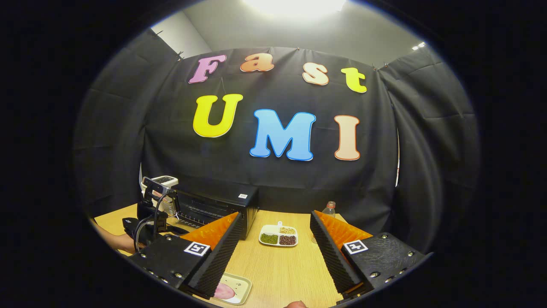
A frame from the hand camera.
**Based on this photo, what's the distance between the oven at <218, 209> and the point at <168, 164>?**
It's about 65.4 centimeters.

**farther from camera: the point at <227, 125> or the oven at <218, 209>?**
Farther: the point at <227, 125>

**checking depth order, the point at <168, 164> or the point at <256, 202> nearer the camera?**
That would be the point at <256, 202>.

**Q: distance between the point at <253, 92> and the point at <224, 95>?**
About 19.7 centimeters apart.

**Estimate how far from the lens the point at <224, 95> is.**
78.4 centimeters.

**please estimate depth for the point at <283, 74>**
I'd say 79.1 centimeters.

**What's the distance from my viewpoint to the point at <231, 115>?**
Looks like 75.7 centimeters.

